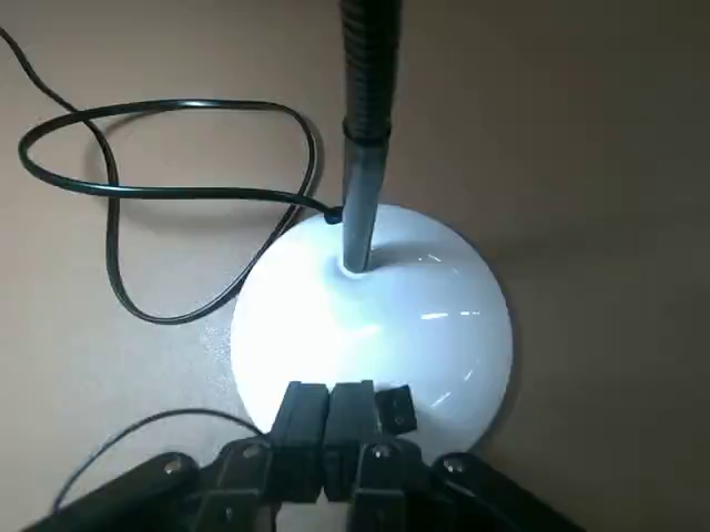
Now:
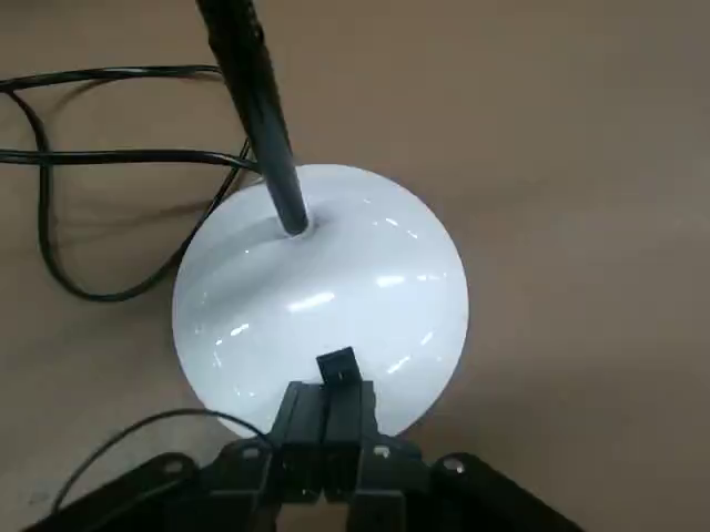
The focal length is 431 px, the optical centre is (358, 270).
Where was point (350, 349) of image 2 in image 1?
[407, 387]
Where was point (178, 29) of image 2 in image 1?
[242, 66]
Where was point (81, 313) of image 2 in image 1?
[142, 332]
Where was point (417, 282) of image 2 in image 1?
[464, 323]
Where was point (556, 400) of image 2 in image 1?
[591, 444]
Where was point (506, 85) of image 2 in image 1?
[550, 138]
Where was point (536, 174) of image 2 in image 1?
[576, 225]
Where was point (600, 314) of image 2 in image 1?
[634, 363]
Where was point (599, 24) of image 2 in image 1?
[639, 85]
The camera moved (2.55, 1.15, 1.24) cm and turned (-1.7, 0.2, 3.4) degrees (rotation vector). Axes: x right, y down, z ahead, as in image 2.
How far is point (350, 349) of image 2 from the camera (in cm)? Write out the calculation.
In image 1: (407, 387)
Lens distortion: small
With the camera's turn undone = (407, 387) rotated by (1.7, -0.2, -3.4) degrees = (412, 370)
Parallax in x = 412 − 350 = 62 px
Pixels from centre = 412 − 358 = 54 px
Depth = (focal length × move right − pixels from centre × move ahead) / parallax = (431 × 2.55 − 54 × 1.24) / 62 = (1099.05 − 66.96) / 62 = 1032.09 / 62 = 16.6 cm
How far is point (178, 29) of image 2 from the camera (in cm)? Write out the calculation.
In image 1: (242, 66)
Lens distortion: small
With the camera's turn undone = (242, 66) rotated by (1.7, -0.2, -3.4) degrees = (226, 57)
Parallax in x = 226 − 178 = 48 px
Pixels from centre = 226 − 358 = -132 px
Depth = (focal length × move right − pixels from centre × move ahead) / parallax = (431 × 2.55 − (-132) × 1.24) / 48 = (1099.05 − (-163.68)) / 48 = 1262.73 / 48 = 26.3 cm
